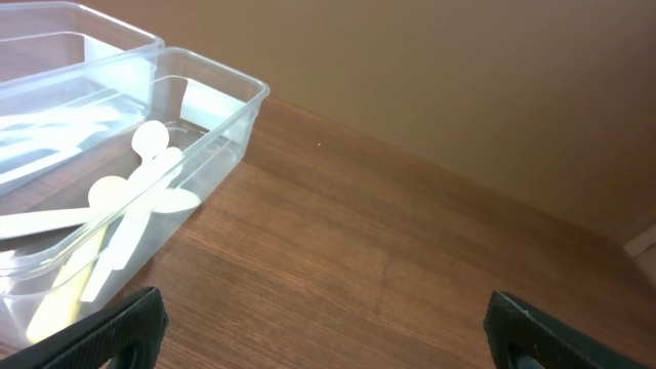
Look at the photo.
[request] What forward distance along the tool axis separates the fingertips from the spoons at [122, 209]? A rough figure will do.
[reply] 10 centimeters
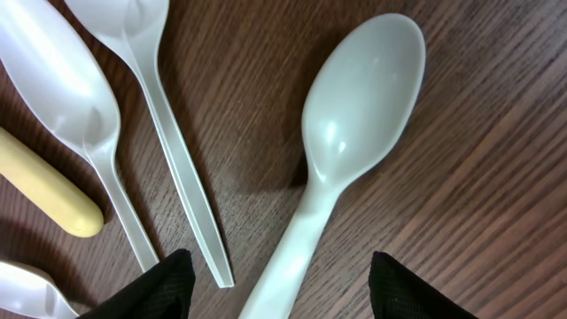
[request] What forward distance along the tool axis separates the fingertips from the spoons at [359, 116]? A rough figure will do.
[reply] 2 centimeters
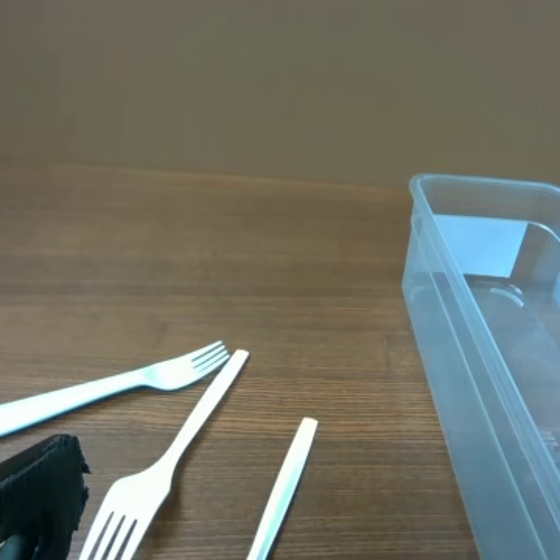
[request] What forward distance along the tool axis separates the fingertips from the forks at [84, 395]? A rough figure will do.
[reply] 17 centimeters
